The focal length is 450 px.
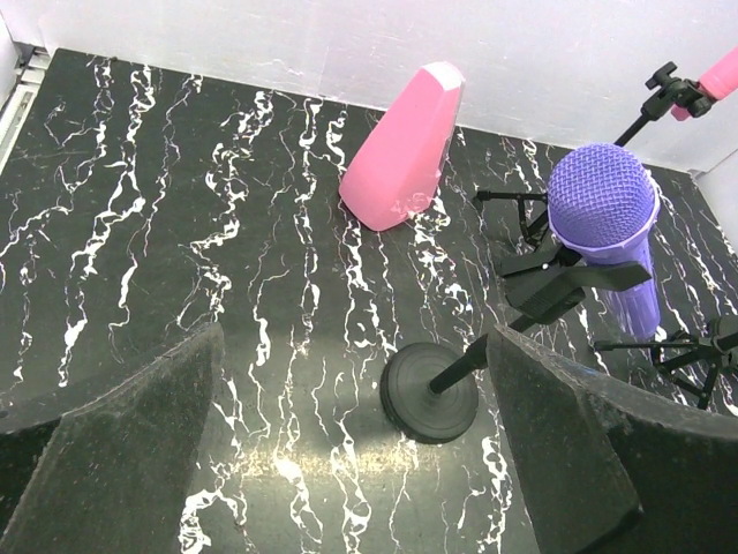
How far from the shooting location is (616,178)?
19.6 centimetres

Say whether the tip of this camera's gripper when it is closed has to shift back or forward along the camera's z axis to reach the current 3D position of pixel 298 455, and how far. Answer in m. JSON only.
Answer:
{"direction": "forward", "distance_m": 0.277}

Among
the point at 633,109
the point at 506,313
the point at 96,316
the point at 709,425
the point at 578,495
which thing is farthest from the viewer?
the point at 633,109

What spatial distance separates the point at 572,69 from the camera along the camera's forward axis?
2.229 feet

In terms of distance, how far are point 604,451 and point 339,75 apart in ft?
2.221

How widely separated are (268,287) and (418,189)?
8.68 inches

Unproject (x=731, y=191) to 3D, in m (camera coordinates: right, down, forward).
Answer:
(0.704, -0.170, 0.846)

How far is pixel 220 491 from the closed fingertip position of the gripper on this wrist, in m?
0.320

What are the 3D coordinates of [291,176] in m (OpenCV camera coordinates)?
(-0.091, -0.138, 0.596)

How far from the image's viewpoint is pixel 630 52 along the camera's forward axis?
0.662m

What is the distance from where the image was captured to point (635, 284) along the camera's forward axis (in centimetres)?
25.2

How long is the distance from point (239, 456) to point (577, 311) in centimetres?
47.3

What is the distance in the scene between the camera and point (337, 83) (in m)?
0.675

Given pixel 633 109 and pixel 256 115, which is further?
pixel 633 109

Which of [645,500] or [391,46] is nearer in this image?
[645,500]

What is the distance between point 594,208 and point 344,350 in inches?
13.24

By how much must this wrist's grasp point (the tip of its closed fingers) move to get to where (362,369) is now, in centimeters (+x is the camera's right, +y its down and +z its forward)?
(0.4, 7.8, 33.8)

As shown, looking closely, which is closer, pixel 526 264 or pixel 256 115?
pixel 526 264

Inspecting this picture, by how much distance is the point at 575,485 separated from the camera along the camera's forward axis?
0.091 meters

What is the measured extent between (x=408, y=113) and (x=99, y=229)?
35.6 cm

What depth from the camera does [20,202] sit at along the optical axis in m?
0.475

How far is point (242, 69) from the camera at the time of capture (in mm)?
645

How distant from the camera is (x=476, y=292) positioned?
23.01 inches

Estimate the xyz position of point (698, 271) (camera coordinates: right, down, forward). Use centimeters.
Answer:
(55.6, -1.5, 73.4)

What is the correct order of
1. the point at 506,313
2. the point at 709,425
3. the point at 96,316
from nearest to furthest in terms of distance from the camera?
the point at 709,425
the point at 96,316
the point at 506,313

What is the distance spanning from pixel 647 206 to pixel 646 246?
0.162 feet

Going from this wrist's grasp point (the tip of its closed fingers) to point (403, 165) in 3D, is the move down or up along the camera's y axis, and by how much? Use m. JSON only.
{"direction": "up", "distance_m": 0.148}
